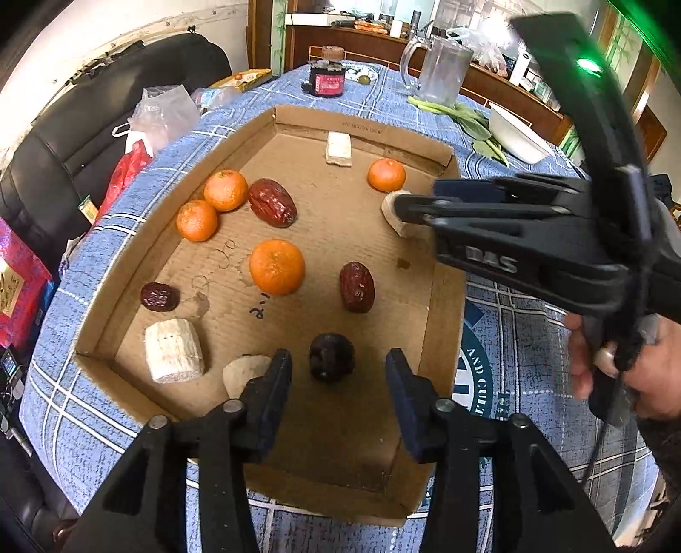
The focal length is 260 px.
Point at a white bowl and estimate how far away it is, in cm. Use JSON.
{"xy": [514, 135], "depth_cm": 29.7}
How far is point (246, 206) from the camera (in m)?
0.197
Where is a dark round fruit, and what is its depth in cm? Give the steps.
Position in the image: (332, 352)
Edge pixels: (332, 333), (332, 382)
Apparent size = 382 - 333 = 49 px
Actual size: about 2.6 cm
Distance from the camera = focal length * actual size / apparent size = 260 * 2.6 / 49 = 13.8 cm
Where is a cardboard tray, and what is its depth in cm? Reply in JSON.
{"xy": [339, 460], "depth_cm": 12.0}
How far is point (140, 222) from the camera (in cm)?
17.2
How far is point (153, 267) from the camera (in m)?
0.153
